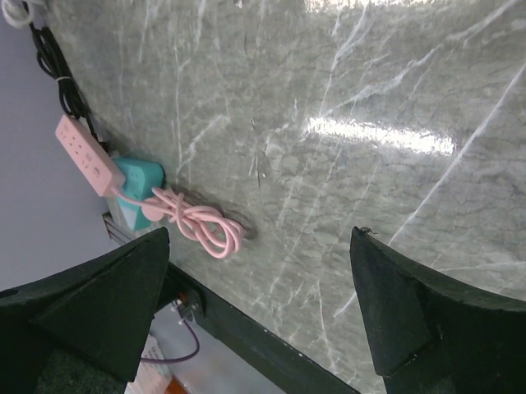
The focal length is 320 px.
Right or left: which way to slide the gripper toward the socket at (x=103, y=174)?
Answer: left
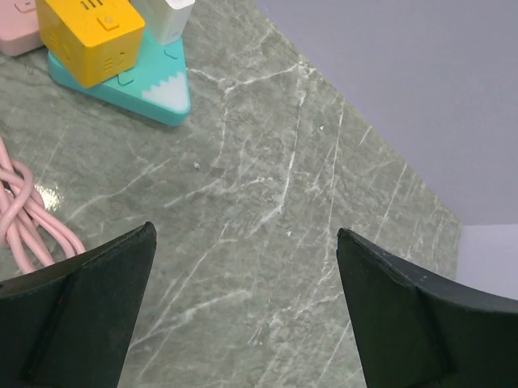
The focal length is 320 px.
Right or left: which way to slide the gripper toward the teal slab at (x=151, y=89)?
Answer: left
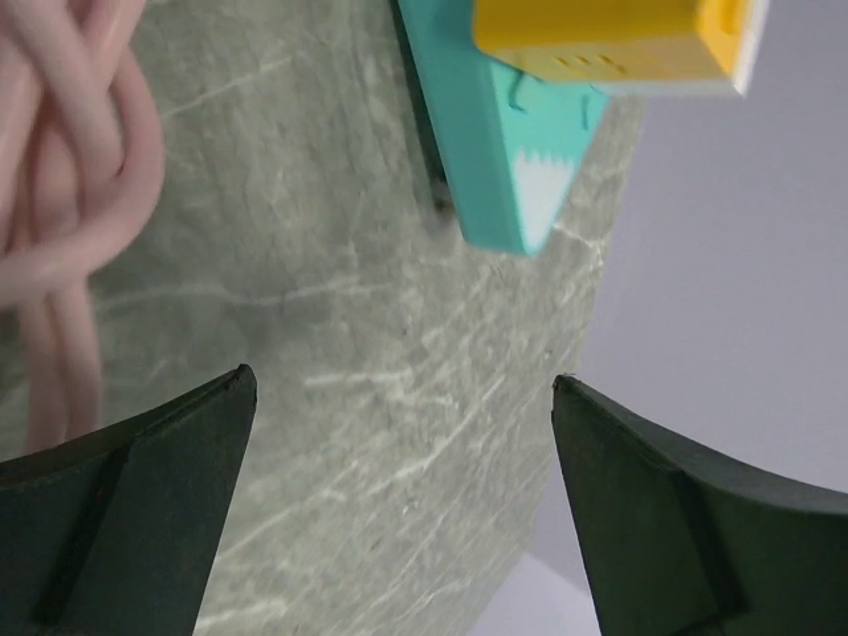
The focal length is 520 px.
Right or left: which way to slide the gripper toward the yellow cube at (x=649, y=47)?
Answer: right
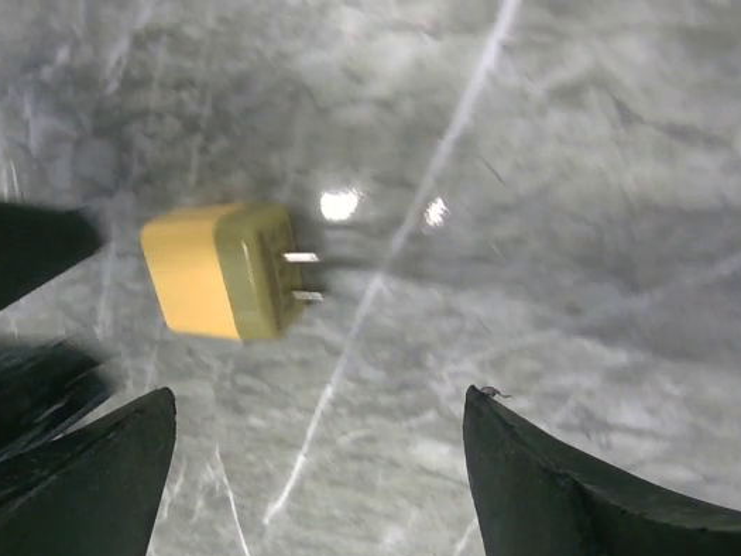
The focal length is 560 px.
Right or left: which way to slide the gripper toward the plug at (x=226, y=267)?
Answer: left
